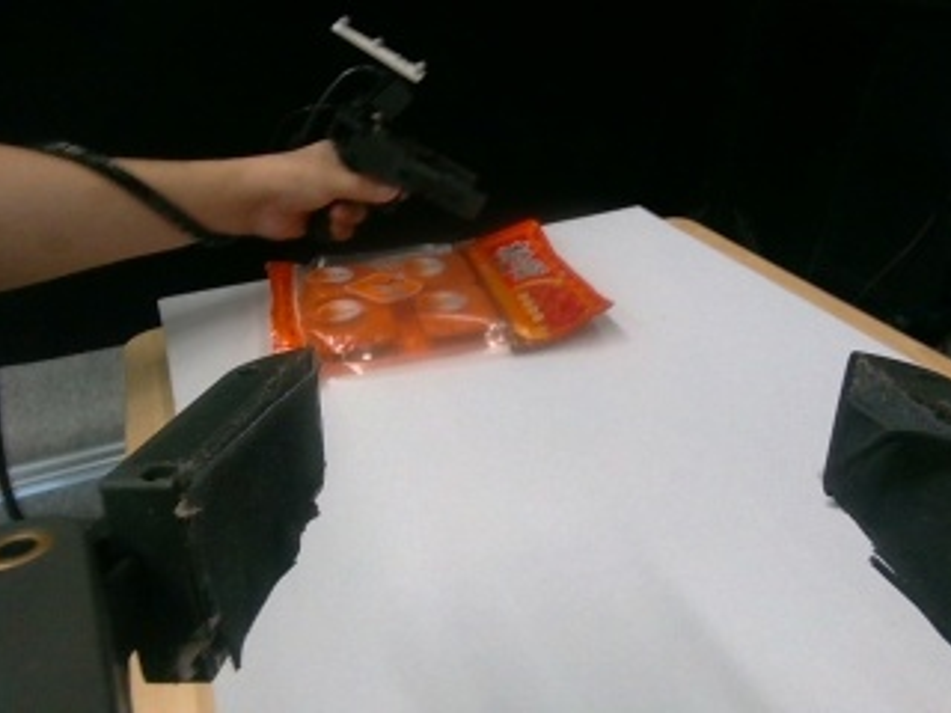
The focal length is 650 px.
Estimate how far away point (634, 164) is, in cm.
156.2
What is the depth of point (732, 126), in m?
1.51
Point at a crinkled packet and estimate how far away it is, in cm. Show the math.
Pixel: (474, 295)
Edges: (273, 326), (578, 276)
Span in pixels = √((578 − 273)² + (326 − 276)²) = 309 px
Actual span ≈ 25.4 cm
Distance from the camera = focal length × actual span ÷ span in pixels = 650 × 25.4 ÷ 309 = 53.4 cm
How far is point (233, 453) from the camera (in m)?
0.07
